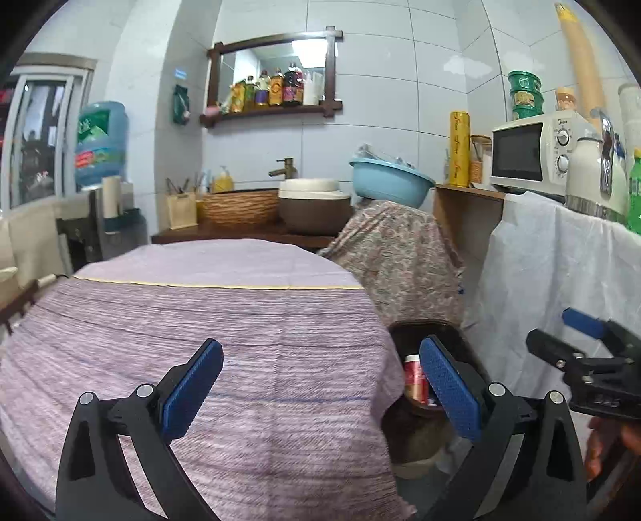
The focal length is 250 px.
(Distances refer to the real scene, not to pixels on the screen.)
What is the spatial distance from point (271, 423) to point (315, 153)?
1.19 m

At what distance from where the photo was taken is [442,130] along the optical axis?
1.01 meters

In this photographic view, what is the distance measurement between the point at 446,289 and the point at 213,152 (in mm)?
1327

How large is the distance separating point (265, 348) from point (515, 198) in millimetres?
675

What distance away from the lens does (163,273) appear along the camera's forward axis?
467mm

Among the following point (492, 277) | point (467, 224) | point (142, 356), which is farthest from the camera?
point (467, 224)

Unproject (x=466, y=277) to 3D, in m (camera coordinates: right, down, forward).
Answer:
(0.726, 0.044, 1.085)

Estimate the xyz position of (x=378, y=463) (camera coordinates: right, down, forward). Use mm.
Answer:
(57, 195, 186)

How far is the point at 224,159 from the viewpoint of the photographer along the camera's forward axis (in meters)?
1.17

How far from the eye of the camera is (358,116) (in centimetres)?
104.4

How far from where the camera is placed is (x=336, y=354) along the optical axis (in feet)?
0.91

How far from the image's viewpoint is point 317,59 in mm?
939

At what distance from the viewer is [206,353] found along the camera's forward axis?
0.303 feet

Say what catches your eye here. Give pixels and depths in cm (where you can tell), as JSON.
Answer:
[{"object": "floral-draped stand", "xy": [400, 257], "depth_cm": 78.8}, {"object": "purple striped cloth", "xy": [227, 317], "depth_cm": 33.9}, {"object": "microwave", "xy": [536, 153]}, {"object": "white cloth", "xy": [560, 261]}, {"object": "bin", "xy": [404, 340], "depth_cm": 61.9}, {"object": "sink counter", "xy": [260, 232], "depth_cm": 83.1}]

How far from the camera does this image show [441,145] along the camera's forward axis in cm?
104.5

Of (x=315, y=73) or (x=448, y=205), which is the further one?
(x=448, y=205)

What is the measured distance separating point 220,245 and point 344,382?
0.56m

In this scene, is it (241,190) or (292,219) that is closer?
(292,219)
